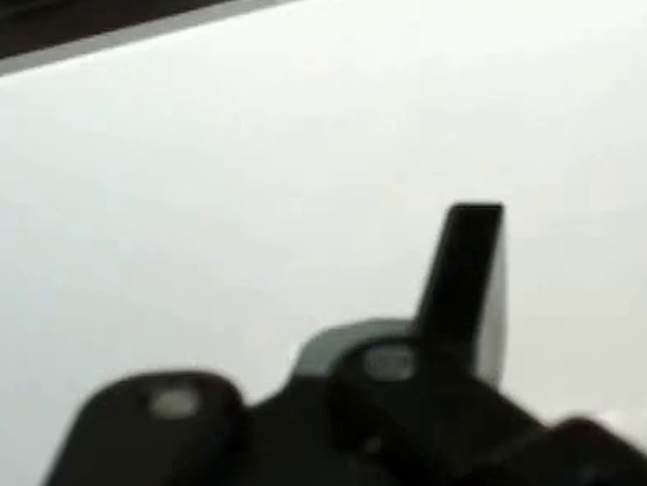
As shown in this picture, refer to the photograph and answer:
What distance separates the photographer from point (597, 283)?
0.606m

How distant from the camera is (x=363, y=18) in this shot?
0.562 m

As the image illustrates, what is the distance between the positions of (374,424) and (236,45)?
0.482 m

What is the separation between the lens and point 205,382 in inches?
4.64

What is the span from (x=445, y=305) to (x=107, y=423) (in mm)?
37

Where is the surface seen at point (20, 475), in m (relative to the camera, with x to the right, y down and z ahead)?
(-0.156, 0.122, 0.712)

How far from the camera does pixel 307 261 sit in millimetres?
626

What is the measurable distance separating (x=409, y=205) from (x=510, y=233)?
0.172ft

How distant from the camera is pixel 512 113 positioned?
0.571m

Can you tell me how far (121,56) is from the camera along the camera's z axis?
59.1 centimetres

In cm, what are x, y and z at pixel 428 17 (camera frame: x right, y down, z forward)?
(4.8, -10.5, 55.6)

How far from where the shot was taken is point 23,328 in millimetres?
668

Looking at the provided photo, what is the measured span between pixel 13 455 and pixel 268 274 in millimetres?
180

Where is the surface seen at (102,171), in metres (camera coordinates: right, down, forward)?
(-0.104, -0.036, 0.620)

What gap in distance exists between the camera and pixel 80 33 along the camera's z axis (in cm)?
66.0

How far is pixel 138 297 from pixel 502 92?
0.710 feet

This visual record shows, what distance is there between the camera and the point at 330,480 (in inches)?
4.61
